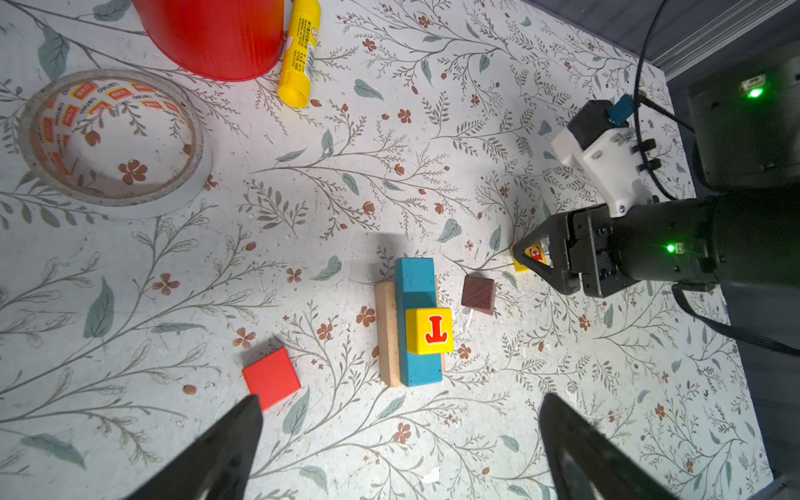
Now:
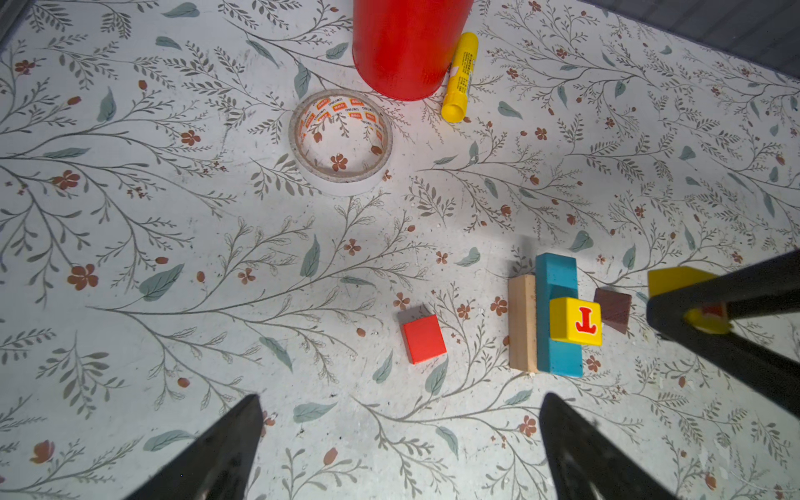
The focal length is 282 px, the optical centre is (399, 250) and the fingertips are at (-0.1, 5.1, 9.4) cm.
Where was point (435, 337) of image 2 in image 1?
[286, 373]
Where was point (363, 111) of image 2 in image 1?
[159, 98]
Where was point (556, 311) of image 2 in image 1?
[409, 322]
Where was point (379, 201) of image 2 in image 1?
[202, 218]
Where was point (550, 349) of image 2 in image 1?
[408, 362]
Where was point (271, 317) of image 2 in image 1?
[38, 406]
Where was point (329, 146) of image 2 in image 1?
[115, 151]
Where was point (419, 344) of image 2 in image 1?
[265, 388]
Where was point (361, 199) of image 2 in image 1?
[173, 219]
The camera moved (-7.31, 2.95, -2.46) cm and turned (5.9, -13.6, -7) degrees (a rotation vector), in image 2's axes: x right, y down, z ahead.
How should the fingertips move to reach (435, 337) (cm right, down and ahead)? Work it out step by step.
Match in image 1: (286, 373)
Lens distortion: small
Corrected for the turn = (286, 373) rotated by (-5.9, 13.6, 7) degrees = (339, 388)
Shift in x = 339 - 435 = -96 px
Pixels from centre = 339 - 399 = -60 px
Depth = (focal length × move right - pixels from centre × move ahead) / shift = (282 × (-7.31) - (-60) × (-2.46)) / (-96) = (-2061.42 - 147.6) / (-96) = -2209.02 / (-96) = 23.0 cm
Right of the camera ≈ 2.9 cm
Down from the camera ≈ 6.7 cm
Offset = (right, down, depth) - fingertips = (2.9, 6.7, 23.0) - (-0.1, 5.1, 9.4) = (3.0, 1.6, 13.6) cm
Is that point where the fingertips would close? no
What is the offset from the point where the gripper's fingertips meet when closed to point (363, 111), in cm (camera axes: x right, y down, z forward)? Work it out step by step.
Match in image 1: (159, 98)
Lens distortion: small
Corrected for the turn = (159, 98) rotated by (-5.9, 13.6, 7) degrees = (278, 132)
Shift in x = 278 - 363 = -85 px
Pixels from centre = 278 - 399 = -121 px
Depth = (focal length × move right - pixels from centre × move ahead) / shift = (282 × (-7.31) - (-121) × (-2.46)) / (-85) = (-2061.42 - 297.66) / (-85) = -2359.08 / (-85) = 27.8 cm
Right of the camera ≈ -3.6 cm
Down from the camera ≈ -12.9 cm
Offset = (right, down, depth) - fingertips = (-3.6, -12.9, 27.8) - (-0.1, 5.1, 9.4) = (-3.5, -18.0, 18.4) cm
Is that point where the fingertips would close? no
